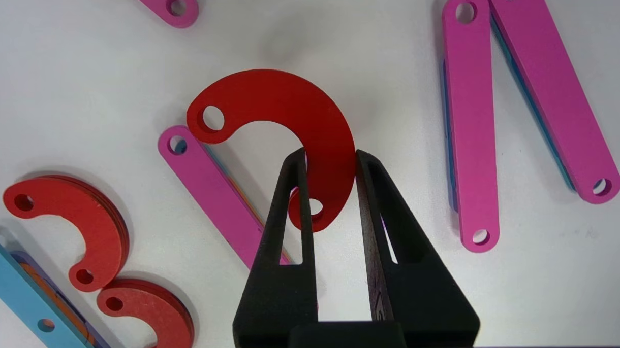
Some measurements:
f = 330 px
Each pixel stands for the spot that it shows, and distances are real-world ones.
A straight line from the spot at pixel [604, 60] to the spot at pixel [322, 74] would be 139 millimetres long.
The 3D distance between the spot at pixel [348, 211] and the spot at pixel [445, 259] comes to 65 millimetres.
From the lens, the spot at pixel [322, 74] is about 161 millimetres away.
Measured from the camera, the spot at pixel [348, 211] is 181 millimetres away.
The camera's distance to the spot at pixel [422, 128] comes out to 169 millimetres.
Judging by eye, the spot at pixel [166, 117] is 166 millimetres from the camera.
